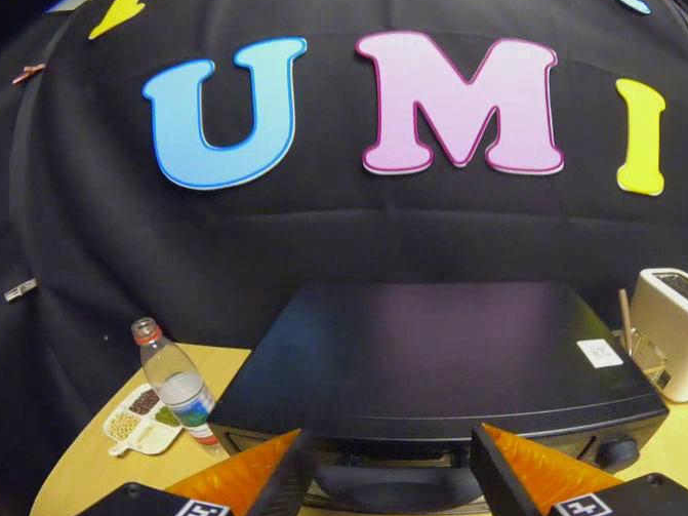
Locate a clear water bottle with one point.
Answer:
(177, 384)

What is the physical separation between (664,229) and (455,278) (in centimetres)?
52.5

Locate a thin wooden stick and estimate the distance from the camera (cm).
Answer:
(625, 319), 34.7 cm

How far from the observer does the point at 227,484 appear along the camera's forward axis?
0.083 m

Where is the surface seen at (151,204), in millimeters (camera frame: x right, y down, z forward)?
(-372, -126, 563)

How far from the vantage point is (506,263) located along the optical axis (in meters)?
0.551

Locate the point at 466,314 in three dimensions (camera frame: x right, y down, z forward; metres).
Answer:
(0.110, 0.057, 0.285)

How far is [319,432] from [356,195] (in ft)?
1.420

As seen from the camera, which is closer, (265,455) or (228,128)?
(265,455)

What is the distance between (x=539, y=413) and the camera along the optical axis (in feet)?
0.514

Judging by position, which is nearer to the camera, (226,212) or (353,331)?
(353,331)

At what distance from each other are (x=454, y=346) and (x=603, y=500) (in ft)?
0.649

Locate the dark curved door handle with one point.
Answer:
(397, 485)

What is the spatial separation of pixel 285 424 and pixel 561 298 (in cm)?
28.8

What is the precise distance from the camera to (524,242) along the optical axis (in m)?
0.535

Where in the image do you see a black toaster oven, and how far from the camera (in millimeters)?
(438, 357), 230 millimeters

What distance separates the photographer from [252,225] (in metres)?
0.568

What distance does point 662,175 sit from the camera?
1.476ft

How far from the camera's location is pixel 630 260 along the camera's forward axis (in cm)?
52.1

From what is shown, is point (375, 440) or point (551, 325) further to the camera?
point (551, 325)

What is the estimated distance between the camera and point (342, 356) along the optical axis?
0.249 metres
